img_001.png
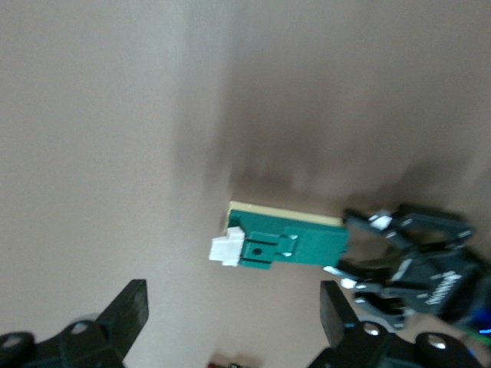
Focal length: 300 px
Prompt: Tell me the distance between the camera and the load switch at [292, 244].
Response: approx. 11.2in

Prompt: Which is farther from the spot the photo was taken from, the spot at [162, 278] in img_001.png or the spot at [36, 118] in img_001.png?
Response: the spot at [162, 278] in img_001.png

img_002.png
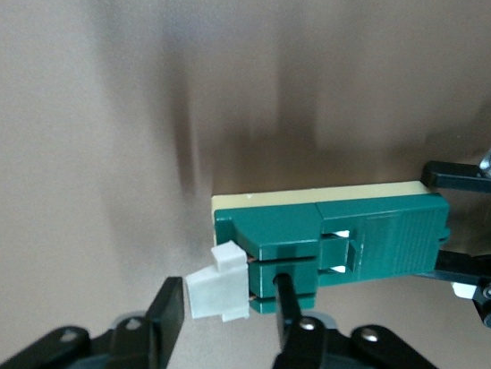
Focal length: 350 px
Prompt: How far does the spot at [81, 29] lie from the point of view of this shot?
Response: approx. 5.7in

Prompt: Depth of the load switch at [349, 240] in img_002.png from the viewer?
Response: approx. 6.7in

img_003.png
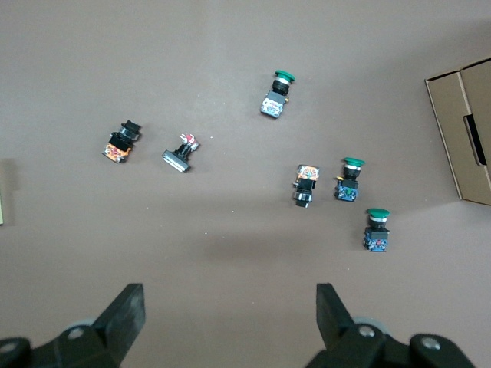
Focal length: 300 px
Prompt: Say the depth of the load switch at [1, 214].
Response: approx. 22.1in

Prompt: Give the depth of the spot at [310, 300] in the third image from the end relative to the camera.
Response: approx. 14.3in

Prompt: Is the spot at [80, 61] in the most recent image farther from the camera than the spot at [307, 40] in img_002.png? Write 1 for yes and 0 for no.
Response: 1

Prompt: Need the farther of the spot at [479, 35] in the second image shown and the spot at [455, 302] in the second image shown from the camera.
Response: the spot at [455, 302] in the second image shown

